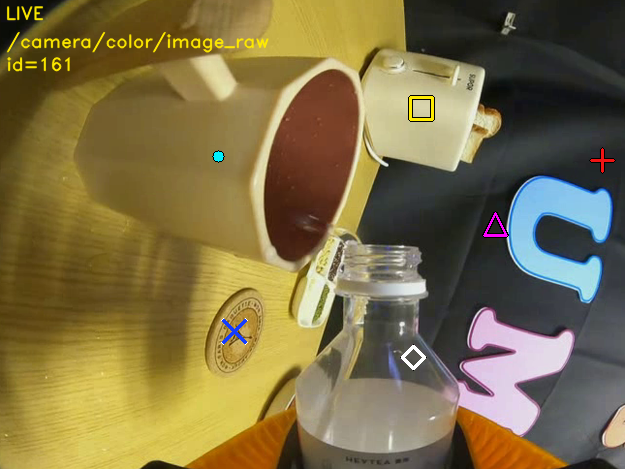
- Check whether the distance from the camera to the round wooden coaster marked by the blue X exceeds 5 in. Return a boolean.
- true
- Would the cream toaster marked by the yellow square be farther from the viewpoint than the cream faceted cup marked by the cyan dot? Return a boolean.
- true
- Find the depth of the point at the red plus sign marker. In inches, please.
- 22.9 in
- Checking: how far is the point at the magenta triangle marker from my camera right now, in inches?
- 25.3 in
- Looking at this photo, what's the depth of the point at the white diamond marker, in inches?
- 3.7 in
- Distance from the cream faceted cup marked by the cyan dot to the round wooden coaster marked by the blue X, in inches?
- 8.0 in
